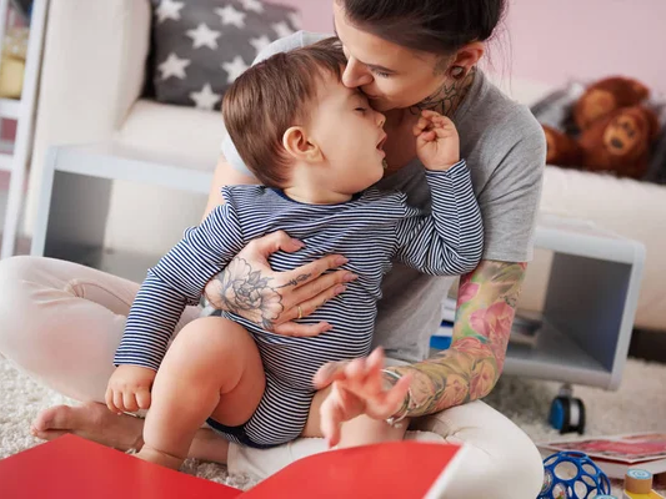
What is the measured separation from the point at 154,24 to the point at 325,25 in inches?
37.9

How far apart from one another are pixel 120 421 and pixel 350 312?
13.6 inches

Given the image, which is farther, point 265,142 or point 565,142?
point 565,142

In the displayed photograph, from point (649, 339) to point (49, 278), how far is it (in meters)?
1.87

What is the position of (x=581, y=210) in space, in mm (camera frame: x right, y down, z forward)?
(689, -109, 2249)

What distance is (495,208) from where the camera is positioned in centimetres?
100

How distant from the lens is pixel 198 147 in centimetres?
227

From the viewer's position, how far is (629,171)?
2.48 m

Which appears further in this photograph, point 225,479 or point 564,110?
point 564,110

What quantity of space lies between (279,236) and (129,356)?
0.71 ft

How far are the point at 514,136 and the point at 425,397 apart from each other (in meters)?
0.35

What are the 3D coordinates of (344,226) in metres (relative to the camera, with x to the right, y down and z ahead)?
(0.01, -0.03, 0.94)

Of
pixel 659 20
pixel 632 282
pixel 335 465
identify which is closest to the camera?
pixel 335 465

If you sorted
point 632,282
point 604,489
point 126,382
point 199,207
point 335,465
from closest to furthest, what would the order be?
1. point 335,465
2. point 126,382
3. point 604,489
4. point 632,282
5. point 199,207

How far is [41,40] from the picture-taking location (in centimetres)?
219

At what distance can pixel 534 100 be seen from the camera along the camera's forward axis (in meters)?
2.69

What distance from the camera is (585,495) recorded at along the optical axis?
1058 mm

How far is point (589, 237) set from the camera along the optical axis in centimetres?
143

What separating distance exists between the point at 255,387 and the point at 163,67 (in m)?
1.66

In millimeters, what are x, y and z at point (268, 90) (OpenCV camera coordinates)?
(-76, -185, 944)

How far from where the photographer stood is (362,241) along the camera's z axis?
3.12 feet

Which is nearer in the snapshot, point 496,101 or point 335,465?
point 335,465

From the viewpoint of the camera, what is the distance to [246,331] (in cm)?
94
